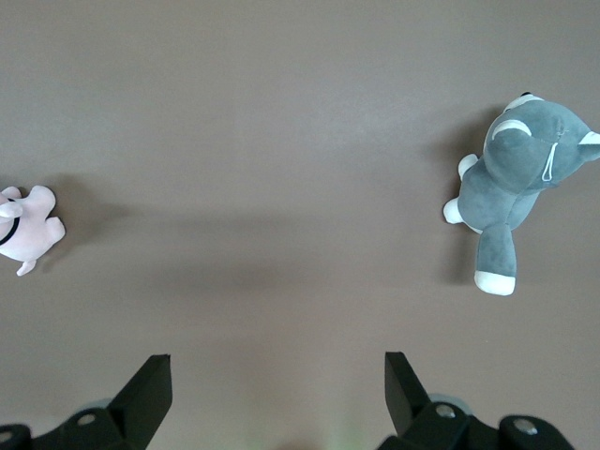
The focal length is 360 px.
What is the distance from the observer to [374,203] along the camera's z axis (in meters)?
0.596

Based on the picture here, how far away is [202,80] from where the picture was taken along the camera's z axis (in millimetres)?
568

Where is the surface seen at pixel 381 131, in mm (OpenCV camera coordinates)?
(125, -150, 574)

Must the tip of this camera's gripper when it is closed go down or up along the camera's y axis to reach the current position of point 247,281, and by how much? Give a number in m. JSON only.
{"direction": "down", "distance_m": 0.036}

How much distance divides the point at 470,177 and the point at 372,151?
0.151m

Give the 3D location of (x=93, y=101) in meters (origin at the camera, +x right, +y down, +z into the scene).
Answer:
(-0.336, -0.201, 0.578)

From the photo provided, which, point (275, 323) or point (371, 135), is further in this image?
point (275, 323)

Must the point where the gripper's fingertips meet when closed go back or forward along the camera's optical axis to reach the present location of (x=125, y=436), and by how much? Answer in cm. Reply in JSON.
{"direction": "back", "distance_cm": 5.1}

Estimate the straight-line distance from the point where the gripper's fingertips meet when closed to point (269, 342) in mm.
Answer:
507

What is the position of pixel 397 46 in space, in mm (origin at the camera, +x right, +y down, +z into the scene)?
(145, -275, 550)

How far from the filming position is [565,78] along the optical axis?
55.0 centimetres

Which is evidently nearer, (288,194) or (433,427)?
(433,427)

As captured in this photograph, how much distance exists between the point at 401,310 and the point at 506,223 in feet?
0.738

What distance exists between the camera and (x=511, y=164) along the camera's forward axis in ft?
1.463

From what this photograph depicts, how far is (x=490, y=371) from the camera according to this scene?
644 mm

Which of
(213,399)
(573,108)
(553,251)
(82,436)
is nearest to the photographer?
(82,436)

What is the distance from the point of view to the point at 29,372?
0.672 m

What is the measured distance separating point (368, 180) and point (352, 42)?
0.696 ft

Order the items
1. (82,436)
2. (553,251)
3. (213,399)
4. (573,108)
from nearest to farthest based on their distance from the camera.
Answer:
(82,436)
(573,108)
(553,251)
(213,399)

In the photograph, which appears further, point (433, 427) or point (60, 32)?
point (60, 32)

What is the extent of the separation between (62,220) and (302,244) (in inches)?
16.22

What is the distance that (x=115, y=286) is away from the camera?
63.5 cm

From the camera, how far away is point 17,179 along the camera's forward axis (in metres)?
0.604

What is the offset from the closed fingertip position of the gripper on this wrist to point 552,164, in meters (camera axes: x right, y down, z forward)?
(0.311, -0.134, 0.266)

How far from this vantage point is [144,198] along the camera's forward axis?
60.5 cm

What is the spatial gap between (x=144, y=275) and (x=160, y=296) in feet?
0.154

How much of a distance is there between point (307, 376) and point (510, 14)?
0.673 m
